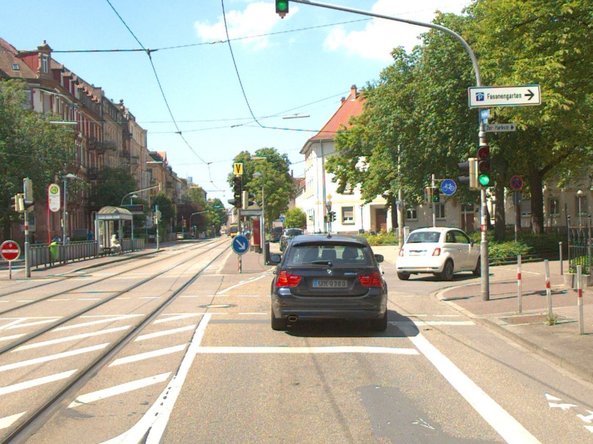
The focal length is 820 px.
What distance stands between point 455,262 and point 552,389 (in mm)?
16365

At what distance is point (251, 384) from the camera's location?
806cm

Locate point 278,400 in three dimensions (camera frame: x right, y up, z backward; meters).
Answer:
(-0.16, -1.52, -7.29)

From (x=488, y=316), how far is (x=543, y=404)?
634cm

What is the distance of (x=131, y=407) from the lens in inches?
273

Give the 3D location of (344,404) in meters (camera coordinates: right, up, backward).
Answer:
(0.42, -1.51, -7.06)

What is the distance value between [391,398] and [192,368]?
8.55 feet

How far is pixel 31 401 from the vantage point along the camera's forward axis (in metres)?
7.31

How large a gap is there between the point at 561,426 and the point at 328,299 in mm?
5121

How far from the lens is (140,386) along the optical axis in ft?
26.2

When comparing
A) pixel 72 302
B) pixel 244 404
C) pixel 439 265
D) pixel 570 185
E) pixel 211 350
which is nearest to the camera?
pixel 244 404

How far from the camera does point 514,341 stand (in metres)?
11.3

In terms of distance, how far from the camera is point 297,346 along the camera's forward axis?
418 inches

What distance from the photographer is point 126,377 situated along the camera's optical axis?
8416 mm

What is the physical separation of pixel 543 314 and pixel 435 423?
7162 millimetres

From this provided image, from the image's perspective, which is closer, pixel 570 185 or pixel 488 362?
pixel 488 362

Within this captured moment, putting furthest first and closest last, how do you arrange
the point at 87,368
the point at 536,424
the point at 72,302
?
the point at 72,302 > the point at 87,368 > the point at 536,424

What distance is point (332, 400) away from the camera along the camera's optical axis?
289 inches

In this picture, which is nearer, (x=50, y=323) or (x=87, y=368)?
(x=87, y=368)

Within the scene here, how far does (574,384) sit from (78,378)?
198 inches

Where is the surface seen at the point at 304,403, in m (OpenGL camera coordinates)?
(0.07, -1.53, -7.22)

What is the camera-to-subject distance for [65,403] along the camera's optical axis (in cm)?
711

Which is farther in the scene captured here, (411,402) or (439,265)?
(439,265)
